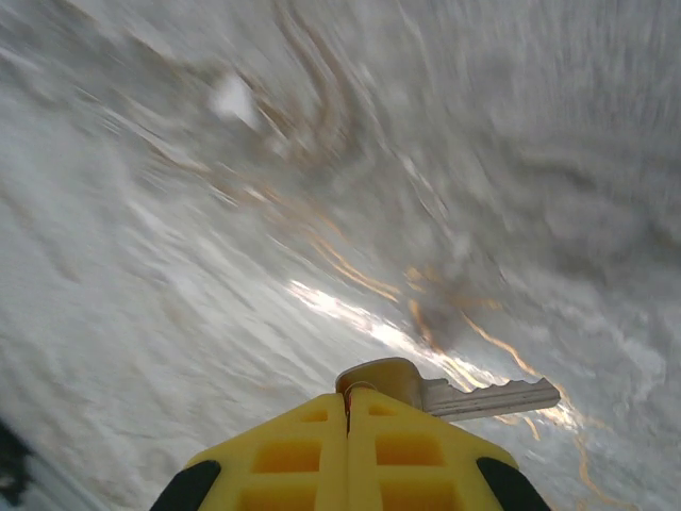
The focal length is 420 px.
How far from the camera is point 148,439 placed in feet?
0.820

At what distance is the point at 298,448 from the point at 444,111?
105mm

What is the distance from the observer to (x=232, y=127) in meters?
0.168

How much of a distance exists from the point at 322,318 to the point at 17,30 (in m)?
0.225

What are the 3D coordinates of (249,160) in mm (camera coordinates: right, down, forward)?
(-37, -39, 168)

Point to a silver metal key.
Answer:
[484, 398]

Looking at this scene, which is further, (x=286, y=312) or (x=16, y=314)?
(x=16, y=314)

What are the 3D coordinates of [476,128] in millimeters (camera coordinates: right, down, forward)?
(41, -39, 126)

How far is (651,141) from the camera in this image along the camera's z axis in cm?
10.6

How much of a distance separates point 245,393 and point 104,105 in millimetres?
156

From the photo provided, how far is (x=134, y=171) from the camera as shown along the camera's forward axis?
0.202 metres

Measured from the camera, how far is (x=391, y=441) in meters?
0.071

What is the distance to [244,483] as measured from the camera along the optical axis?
2.31 inches

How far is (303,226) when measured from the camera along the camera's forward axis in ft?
0.533

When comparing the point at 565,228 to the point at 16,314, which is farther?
the point at 16,314

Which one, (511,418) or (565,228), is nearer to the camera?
(565,228)

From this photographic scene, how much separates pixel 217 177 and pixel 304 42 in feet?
0.218

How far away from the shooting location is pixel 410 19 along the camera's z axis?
0.127 metres
